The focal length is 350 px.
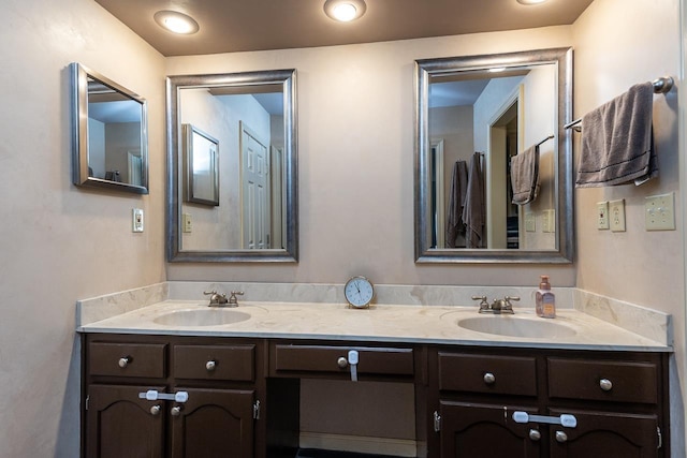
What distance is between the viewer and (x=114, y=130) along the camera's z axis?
159 centimetres

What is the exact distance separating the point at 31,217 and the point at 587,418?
201 centimetres

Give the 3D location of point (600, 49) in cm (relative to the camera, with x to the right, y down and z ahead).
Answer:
(106, -74, 146)

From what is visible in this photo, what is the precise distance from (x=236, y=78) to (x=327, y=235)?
0.99m

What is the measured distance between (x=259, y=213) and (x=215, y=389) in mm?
881

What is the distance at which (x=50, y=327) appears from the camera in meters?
1.31

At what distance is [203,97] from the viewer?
6.44ft

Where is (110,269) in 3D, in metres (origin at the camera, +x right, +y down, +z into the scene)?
(-1.05, 0.18, 1.58)

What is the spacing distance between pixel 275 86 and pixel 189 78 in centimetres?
49

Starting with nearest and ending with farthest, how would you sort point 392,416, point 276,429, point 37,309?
point 37,309 → point 276,429 → point 392,416

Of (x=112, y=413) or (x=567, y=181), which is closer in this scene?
(x=112, y=413)

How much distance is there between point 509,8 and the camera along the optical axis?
61.7 inches

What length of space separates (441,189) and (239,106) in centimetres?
116

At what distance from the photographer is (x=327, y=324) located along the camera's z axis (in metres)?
1.44

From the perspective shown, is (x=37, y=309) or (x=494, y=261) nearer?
(x=37, y=309)

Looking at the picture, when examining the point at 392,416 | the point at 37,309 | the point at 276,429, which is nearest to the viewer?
the point at 37,309

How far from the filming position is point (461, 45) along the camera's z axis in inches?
69.5

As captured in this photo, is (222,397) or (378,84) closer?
(222,397)

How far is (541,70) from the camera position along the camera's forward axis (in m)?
1.70

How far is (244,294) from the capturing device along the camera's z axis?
73.1 inches

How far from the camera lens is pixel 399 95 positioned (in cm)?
181

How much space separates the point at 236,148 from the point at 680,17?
181 centimetres

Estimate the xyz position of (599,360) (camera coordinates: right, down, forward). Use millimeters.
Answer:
(848, 438, 1173)
